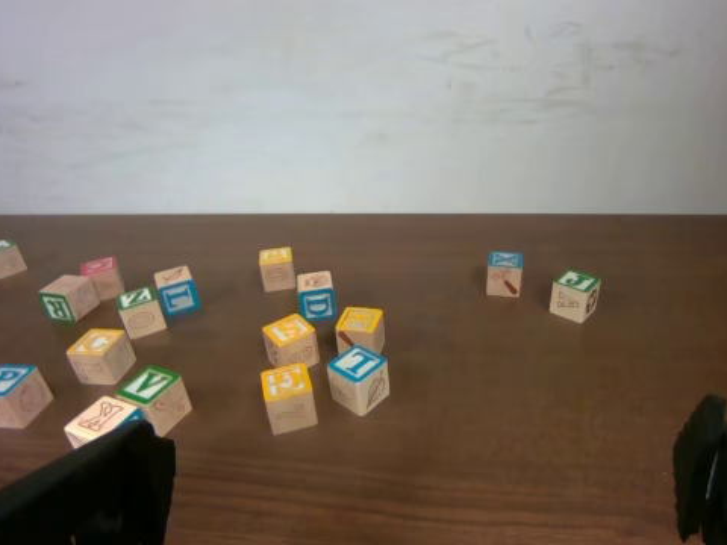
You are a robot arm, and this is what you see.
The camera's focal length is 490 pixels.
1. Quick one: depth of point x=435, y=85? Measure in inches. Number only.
21.6
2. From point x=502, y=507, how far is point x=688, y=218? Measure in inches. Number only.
18.7
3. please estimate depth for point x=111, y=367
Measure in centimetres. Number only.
37.7
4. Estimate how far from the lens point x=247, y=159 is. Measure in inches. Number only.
24.7
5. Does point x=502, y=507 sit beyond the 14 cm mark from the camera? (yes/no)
Yes.
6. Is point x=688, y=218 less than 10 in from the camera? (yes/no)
No.
